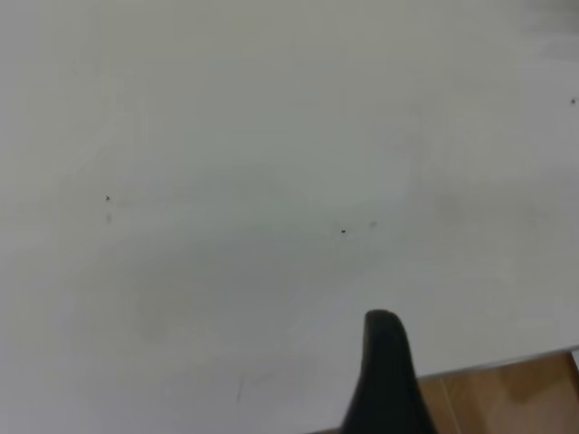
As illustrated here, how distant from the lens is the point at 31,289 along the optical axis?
45.1 centimetres

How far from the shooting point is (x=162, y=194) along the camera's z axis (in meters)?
0.499

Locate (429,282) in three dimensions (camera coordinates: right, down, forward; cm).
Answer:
(11.3, 5.0, 47.1)

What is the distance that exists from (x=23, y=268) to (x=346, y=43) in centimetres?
38.5

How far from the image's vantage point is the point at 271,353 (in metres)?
0.436

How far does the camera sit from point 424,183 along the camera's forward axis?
20.36 inches

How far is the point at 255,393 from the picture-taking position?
0.421 metres

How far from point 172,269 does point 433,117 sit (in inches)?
11.58

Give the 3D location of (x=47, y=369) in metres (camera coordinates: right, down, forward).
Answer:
(-0.187, 0.110, 0.422)

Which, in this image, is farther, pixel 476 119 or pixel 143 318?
pixel 476 119

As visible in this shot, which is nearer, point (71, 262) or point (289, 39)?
point (71, 262)

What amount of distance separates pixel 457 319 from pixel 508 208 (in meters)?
0.123

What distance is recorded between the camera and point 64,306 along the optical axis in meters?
0.446

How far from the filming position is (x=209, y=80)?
0.564 meters

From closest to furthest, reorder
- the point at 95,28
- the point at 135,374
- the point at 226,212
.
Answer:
1. the point at 135,374
2. the point at 226,212
3. the point at 95,28

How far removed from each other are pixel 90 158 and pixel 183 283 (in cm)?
15.5

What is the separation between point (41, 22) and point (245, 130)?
0.257 metres

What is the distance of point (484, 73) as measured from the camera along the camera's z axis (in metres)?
0.584

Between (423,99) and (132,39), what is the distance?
0.308 meters

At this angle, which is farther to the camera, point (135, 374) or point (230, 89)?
point (230, 89)

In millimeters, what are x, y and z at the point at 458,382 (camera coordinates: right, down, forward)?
(128, 125, 441)

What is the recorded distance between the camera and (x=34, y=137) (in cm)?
52.1

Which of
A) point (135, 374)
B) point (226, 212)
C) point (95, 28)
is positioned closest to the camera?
point (135, 374)
